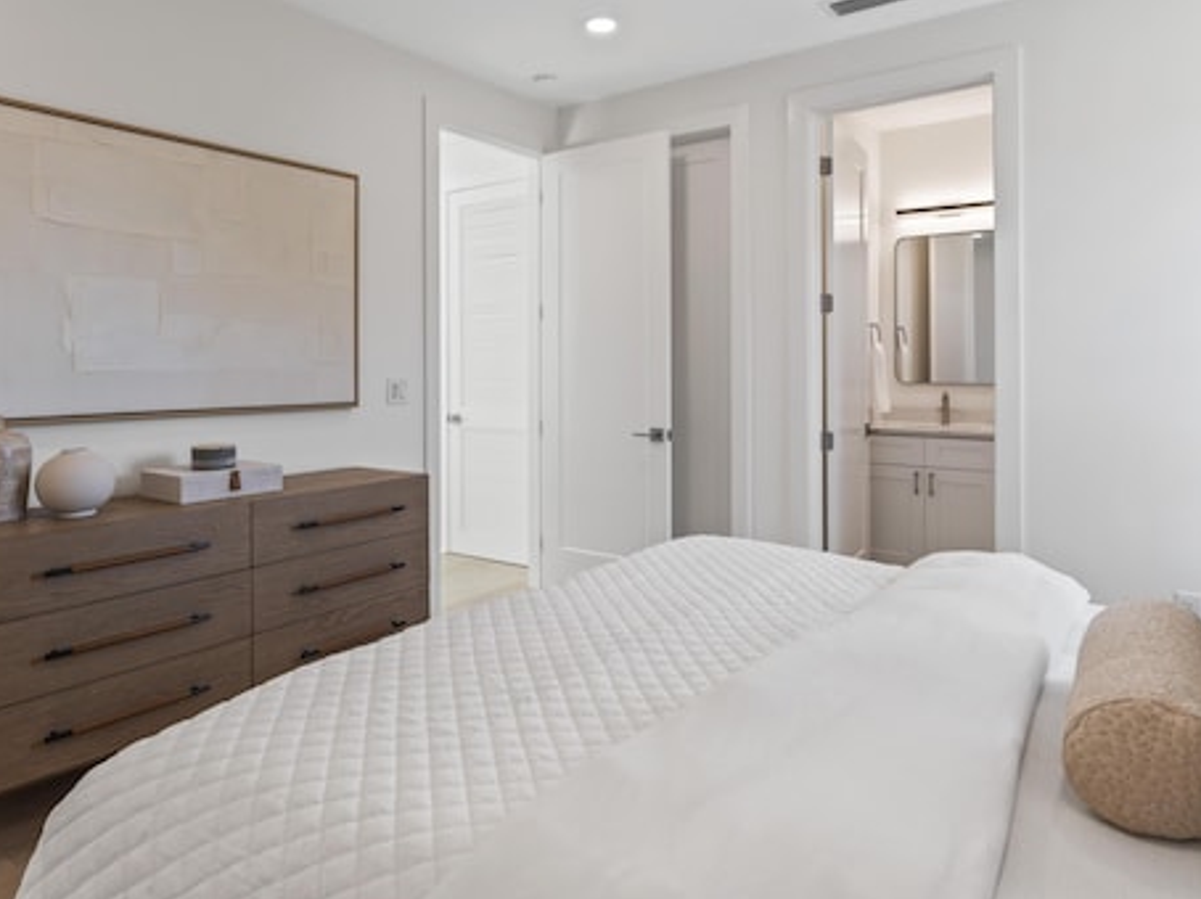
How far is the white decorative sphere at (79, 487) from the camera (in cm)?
219.5
